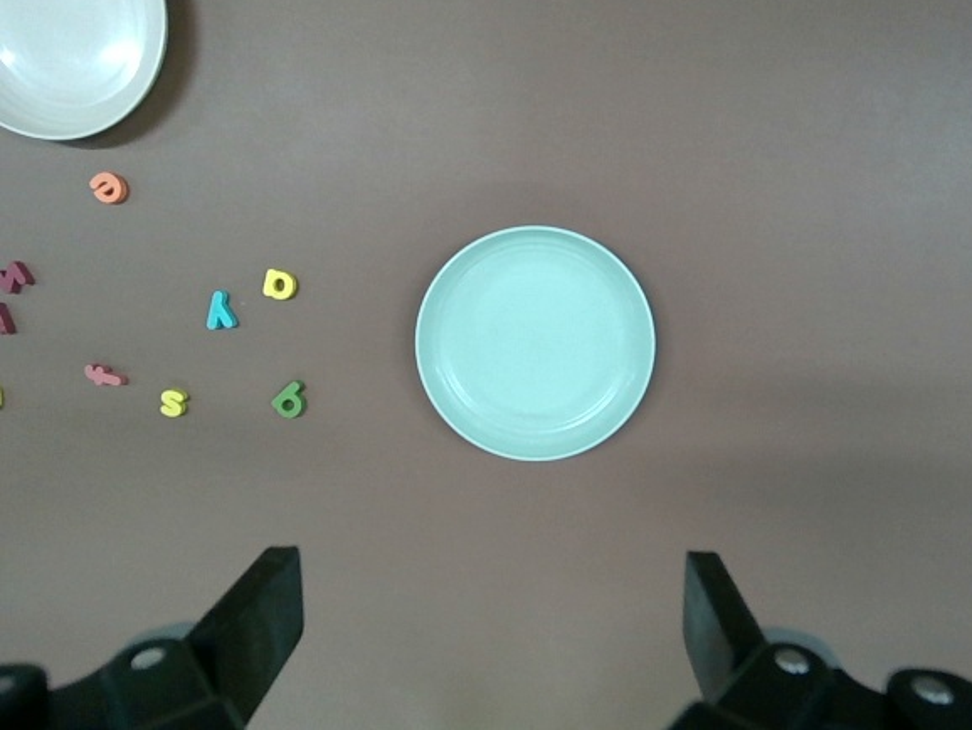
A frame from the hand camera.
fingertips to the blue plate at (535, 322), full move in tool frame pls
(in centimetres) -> right 0.9 centimetres / up 2.0 centimetres / forward 39.8 centimetres
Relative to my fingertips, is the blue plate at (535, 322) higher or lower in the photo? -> higher
